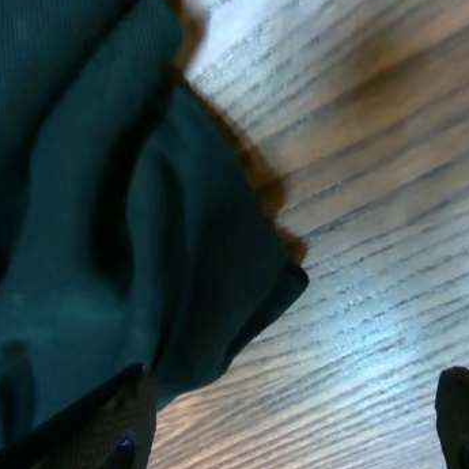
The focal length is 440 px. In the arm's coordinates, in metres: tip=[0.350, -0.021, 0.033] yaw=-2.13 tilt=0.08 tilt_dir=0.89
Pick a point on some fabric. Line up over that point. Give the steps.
Fabric: pixel (76, 252)
Spot straight below the gripper: (305, 298)
Gap right in the image: about -0.052 m
Gap up in the image: about 0.024 m
Image right, in the arm's axes = (cos(yaw), sin(yaw)) = (cos(-2.13), sin(-2.13)) = (-0.531, -0.848)
Image up, in the arm's axes = (-sin(yaw), cos(yaw)) = (0.848, -0.531)
Move = gap right * image right + gap up * image up = -0.052 * (-0.531, -0.848) + 0.024 * (0.848, -0.531) = (0.048, 0.031) m
Target = tip + move = (0.350, -0.021) + (0.048, 0.031) = (0.398, 0.010) m
Distance to move = sqrt(0.048^2 + 0.031^2) = 0.057 m
Lined up before moving (within 0.02 m)? 0.057 >= 0.02, so no
